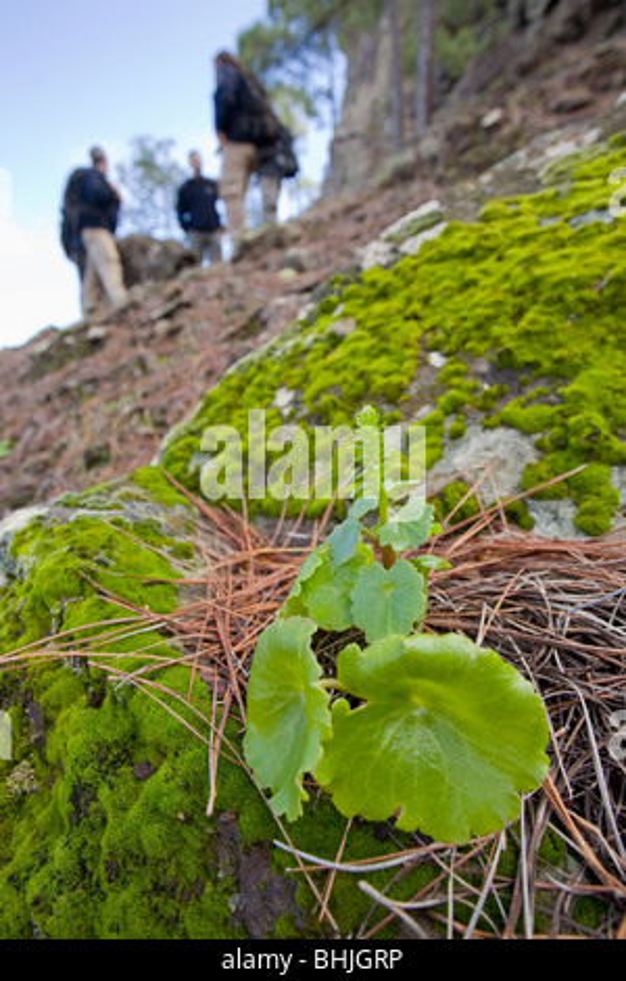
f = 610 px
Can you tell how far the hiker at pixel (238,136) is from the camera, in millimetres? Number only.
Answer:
4951
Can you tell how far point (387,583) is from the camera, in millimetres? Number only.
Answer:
1119
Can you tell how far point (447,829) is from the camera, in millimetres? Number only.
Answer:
986
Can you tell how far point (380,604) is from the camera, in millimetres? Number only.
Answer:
1109
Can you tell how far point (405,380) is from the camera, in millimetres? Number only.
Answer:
1723
